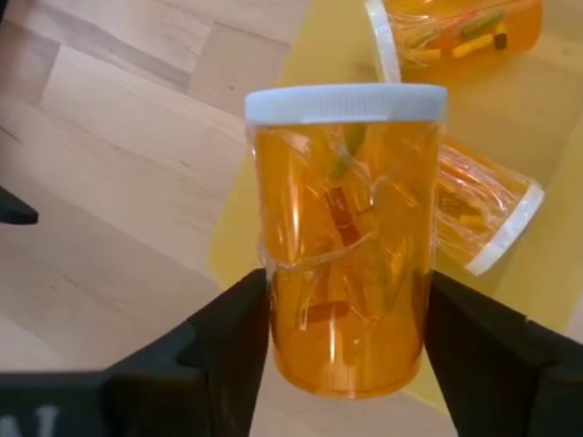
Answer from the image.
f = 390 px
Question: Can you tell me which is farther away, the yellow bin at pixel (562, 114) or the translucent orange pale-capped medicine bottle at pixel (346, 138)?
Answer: Farther: the yellow bin

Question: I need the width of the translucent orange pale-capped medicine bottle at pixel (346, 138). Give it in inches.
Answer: 1.6 in, roughly.

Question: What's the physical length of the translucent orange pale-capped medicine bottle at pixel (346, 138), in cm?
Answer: My estimate is 6.7 cm.

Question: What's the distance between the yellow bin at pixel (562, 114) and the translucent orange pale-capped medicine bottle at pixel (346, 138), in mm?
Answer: About 160 mm apart.

